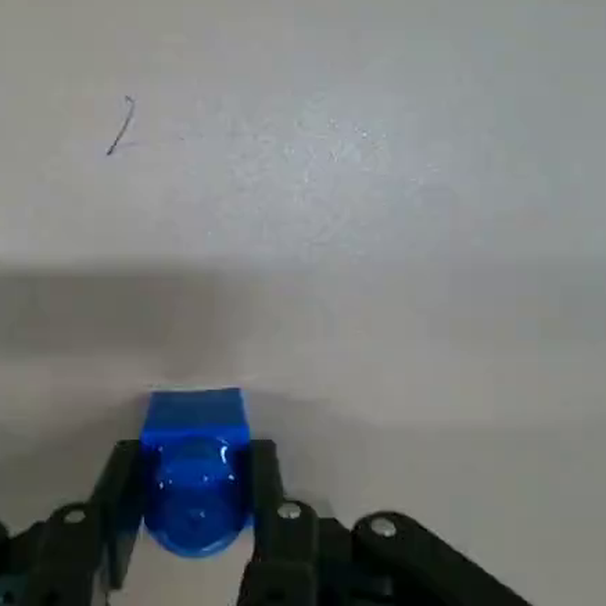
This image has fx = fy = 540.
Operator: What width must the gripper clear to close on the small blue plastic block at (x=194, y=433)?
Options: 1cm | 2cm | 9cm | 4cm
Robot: 2cm
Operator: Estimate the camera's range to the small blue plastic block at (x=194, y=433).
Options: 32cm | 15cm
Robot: 15cm
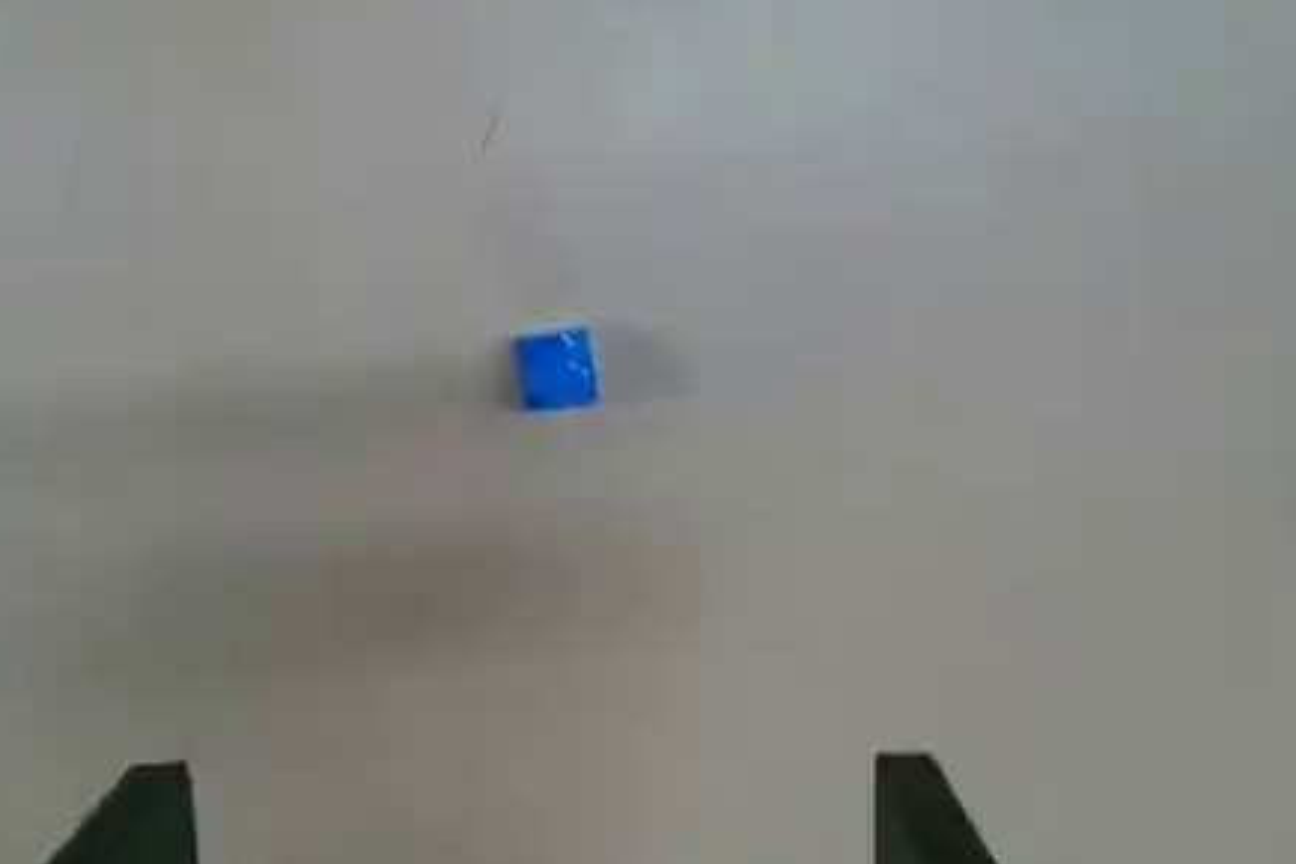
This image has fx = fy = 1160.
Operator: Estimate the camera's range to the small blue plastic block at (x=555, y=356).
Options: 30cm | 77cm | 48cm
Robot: 48cm
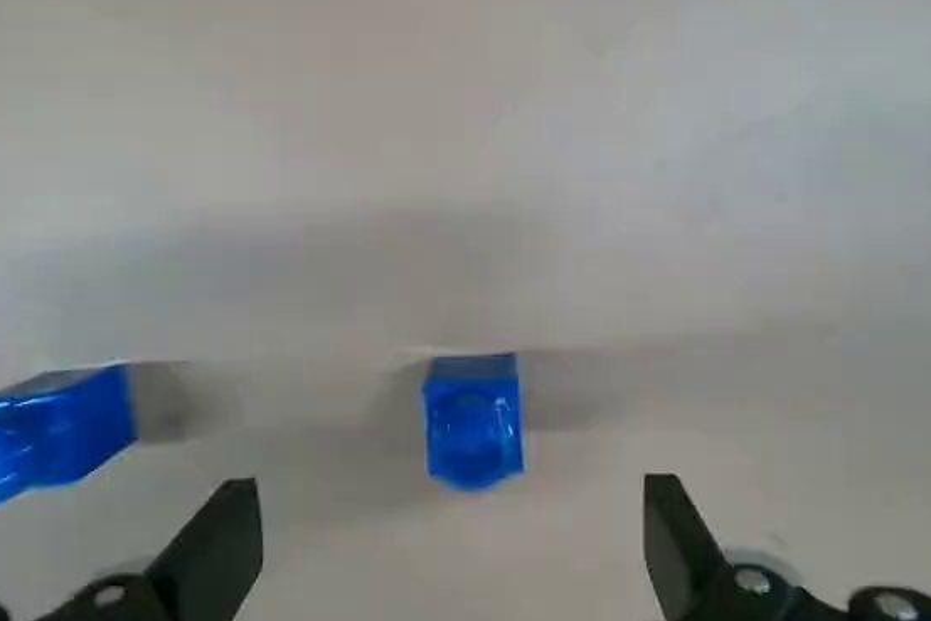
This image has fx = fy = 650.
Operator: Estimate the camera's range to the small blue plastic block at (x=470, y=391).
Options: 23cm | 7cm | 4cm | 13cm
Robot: 23cm
